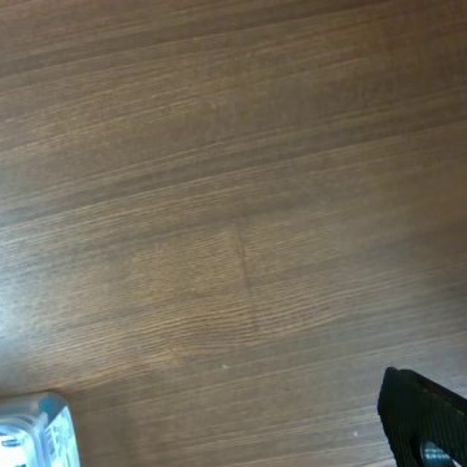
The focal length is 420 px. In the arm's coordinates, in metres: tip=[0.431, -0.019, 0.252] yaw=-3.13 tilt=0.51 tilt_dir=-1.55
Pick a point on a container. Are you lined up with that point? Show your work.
Container: at (31, 435)
Where the gripper would land: (193, 298)
Offset right in the picture ≈ -0.108 m
Offset up in the picture ≈ -0.086 m
Picture right, in the arm's axes = (cos(yaw), sin(yaw)) = (cos(-3.13), sin(-3.13)) = (-1.000, -0.012)
Picture up, in the arm's axes = (-sin(yaw), cos(yaw)) = (0.012, -1.000)
Move = offset right · picture right + offset up · picture up = -0.108 · (-1.000, -0.012) + (-0.086) · (0.012, -1.000) = (0.107, 0.087) m
Goal = tip + move = (0.431, -0.019) + (0.107, 0.087) = (0.538, 0.068) m
Distance to move = √(0.107² + 0.087²) = 0.138 m
Lined up (within 0.02 m)? 0.138 ≥ 0.02, so no
